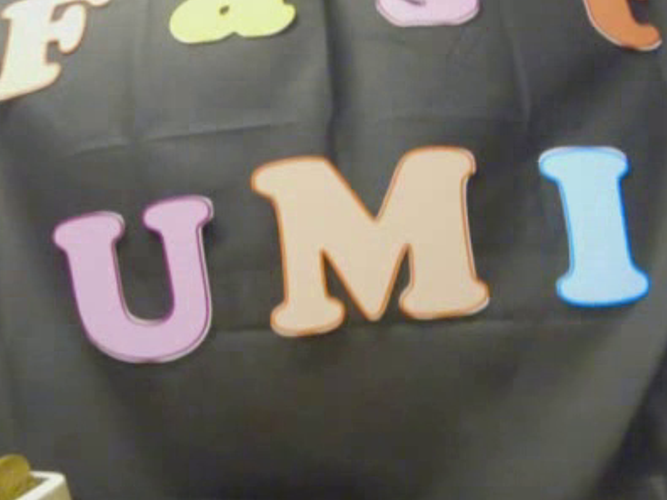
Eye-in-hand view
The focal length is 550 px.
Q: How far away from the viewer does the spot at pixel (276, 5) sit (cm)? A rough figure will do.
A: I'd say 97 cm.
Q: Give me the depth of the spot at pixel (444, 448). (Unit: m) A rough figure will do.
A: Approximately 0.83 m.
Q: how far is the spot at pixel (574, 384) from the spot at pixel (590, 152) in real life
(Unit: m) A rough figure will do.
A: About 0.45 m, straight-line.
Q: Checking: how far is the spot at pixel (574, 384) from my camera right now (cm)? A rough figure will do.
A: 81 cm or so.
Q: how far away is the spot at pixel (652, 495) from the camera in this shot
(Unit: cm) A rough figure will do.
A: That's 73 cm.
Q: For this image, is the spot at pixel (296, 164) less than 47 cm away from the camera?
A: no
